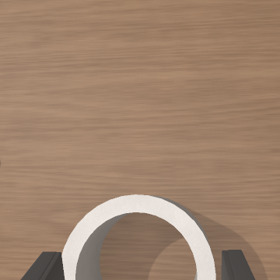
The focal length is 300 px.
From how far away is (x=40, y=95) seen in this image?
277mm

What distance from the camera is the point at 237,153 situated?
236 mm

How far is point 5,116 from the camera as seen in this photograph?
0.917ft

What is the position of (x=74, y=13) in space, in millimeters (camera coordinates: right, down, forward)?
(-60, -117, 287)

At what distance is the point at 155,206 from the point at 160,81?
11.5 cm

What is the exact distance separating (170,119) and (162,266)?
116 millimetres

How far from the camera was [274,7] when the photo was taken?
9.97 inches

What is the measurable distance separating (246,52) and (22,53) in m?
0.201

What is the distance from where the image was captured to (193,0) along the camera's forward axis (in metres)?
0.268

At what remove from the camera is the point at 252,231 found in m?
0.223

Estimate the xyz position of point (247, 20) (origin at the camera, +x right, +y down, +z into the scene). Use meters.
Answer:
(0.094, -0.104, 0.255)

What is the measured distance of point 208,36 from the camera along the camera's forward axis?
25.9 centimetres

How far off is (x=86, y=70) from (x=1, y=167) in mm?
110

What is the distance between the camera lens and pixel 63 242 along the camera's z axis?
24.8cm

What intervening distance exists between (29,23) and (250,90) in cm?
21.1

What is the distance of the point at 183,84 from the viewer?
255mm

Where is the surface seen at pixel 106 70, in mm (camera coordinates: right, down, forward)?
(-29, -61, 271)

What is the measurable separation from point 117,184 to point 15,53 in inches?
6.07
